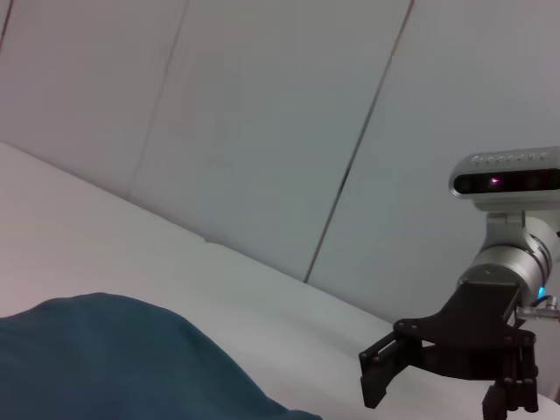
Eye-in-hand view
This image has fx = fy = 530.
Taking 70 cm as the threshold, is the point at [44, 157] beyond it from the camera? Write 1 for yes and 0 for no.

1

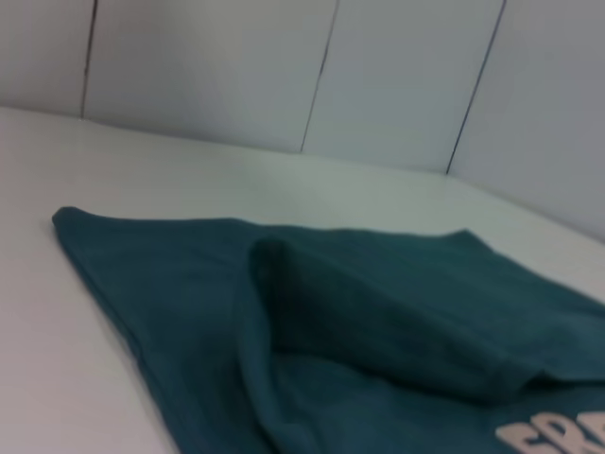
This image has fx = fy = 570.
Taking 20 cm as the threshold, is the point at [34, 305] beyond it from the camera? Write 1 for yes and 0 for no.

1

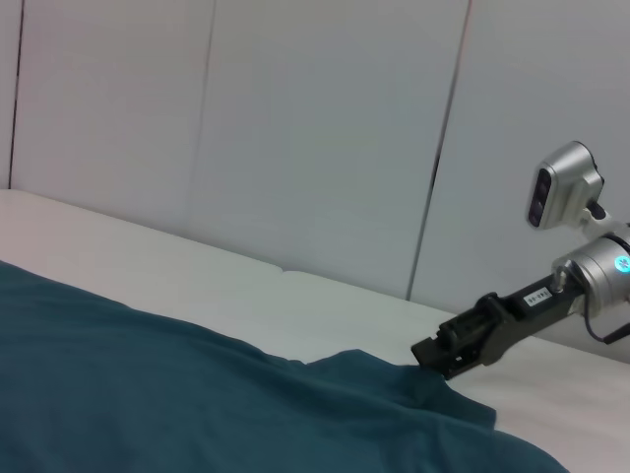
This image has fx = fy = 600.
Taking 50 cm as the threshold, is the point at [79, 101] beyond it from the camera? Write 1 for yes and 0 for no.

1

